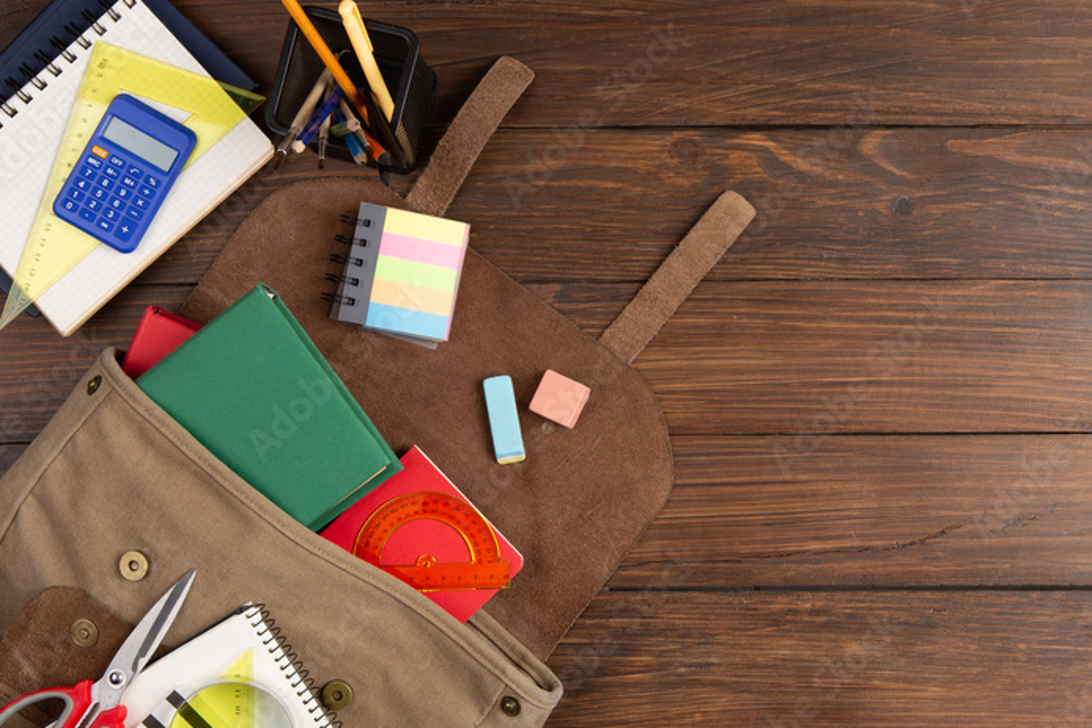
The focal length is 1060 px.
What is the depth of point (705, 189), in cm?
78.6
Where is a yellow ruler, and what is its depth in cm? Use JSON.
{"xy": [77, 134], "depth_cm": 72.8}
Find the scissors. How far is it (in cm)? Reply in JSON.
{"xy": [95, 709], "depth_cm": 61.8}
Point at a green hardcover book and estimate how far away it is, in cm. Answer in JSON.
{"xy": [274, 409], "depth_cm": 65.6}
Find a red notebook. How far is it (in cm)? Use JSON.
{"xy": [428, 538], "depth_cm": 71.7}
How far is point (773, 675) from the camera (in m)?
0.79
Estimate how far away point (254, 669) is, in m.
0.63
